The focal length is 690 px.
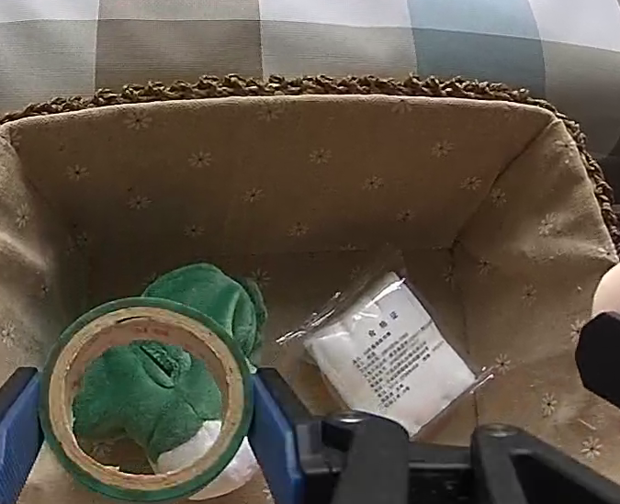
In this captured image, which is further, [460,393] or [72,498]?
[460,393]

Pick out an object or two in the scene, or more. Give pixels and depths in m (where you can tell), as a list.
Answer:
- green plush toy [210,306]
- green tape roll [93,476]
- fabric-lined wicker basket [239,86]: 0.237 m

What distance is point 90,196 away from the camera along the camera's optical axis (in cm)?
25.1

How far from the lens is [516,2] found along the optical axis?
288 mm

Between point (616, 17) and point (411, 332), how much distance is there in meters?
0.186

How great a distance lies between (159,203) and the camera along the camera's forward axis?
26.3 cm

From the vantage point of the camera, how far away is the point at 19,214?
0.224 metres

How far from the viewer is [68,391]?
0.441ft

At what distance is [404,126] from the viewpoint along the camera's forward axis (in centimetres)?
25.7

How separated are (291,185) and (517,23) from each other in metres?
0.126

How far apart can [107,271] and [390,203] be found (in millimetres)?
124

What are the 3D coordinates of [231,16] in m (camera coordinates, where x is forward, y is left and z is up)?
(0.254, 0.028, 0.091)

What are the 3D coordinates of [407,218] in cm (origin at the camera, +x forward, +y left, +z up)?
(30.3, -4.4, 1.5)

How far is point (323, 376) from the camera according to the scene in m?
0.279

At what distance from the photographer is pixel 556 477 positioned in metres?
0.087

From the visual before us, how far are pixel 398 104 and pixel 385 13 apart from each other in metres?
0.048

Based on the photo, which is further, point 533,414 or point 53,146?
point 533,414

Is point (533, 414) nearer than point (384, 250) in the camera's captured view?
Yes
